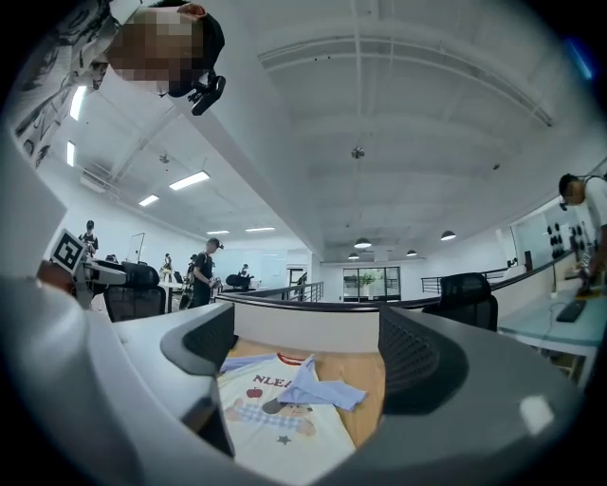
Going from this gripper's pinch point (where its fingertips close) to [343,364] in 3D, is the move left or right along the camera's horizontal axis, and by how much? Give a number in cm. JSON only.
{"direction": "right", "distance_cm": 19.5}

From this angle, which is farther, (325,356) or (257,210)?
(257,210)

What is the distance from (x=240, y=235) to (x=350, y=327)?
20.466 feet

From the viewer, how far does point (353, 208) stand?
457.0cm

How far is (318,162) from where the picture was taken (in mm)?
2913

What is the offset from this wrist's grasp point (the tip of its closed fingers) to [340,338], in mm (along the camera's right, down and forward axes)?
(209, 503, 575)

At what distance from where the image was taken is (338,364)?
0.543m

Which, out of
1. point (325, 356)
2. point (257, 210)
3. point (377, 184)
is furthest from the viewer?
point (257, 210)

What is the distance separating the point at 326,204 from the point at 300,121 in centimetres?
271.5

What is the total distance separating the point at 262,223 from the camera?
5891 mm

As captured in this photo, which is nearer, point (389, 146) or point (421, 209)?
point (389, 146)

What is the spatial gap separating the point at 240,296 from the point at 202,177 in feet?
7.900

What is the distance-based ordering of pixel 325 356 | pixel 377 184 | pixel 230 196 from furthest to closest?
pixel 230 196
pixel 377 184
pixel 325 356

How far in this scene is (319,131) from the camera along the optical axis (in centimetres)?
220.0

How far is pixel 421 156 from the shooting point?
232.9 cm

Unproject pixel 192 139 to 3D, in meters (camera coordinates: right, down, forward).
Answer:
(-2.231, -1.957, 2.078)

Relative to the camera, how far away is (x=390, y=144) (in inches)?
89.33

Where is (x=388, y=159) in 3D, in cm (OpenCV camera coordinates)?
(182.9, -168.3, 263.7)

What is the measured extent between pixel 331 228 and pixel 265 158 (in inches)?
190.27

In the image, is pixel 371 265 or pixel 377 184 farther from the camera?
pixel 371 265

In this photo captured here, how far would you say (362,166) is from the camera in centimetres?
291.9

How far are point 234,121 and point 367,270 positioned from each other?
21.996ft

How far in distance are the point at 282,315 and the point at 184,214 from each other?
639.6cm

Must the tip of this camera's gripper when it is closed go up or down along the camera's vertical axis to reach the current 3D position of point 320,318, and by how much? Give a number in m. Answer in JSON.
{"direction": "down", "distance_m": 0.401}

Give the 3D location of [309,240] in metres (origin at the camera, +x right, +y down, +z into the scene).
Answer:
(0.145, 0.086, 3.810)

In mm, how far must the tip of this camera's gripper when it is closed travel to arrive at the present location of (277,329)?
839

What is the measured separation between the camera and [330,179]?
11.245ft
